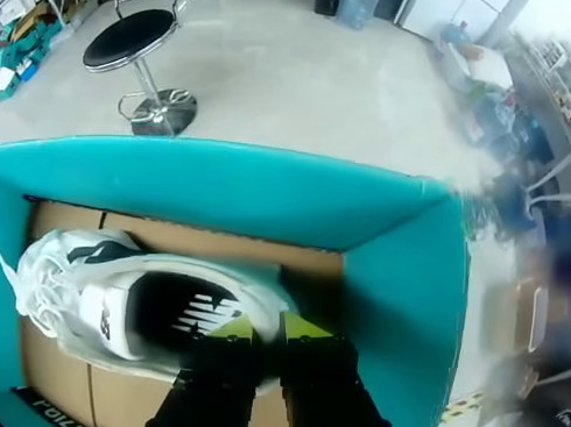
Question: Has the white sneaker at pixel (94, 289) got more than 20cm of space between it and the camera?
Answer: Nope

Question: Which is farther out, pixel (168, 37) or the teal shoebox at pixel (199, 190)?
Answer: Pixel (168, 37)

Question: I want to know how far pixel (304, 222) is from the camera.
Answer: 15.3cm

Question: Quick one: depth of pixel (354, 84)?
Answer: 130.7cm

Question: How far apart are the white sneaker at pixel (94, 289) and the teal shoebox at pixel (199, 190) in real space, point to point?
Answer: 8.0cm

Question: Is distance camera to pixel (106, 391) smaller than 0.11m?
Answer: Nope

